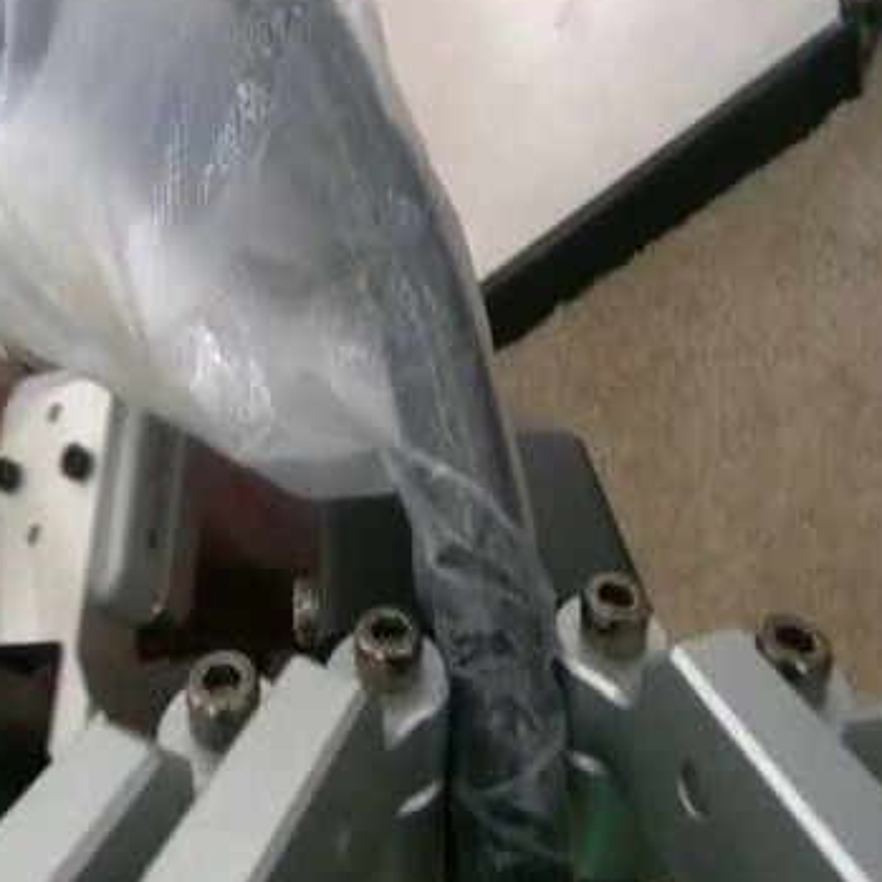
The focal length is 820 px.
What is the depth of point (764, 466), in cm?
46.8
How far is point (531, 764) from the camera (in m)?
0.090
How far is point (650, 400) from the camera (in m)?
0.522
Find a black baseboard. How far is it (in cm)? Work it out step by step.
Pixel: (815, 79)
Opposite edges: (654, 157), (693, 210)
Size in the image = √((693 - 654)² + (210 - 157)²) = 66 px
Physical size ≈ 4.6 cm
Depth = focal length × physical size / size in the image = 820 × 4.6 / 66 = 57.2 cm
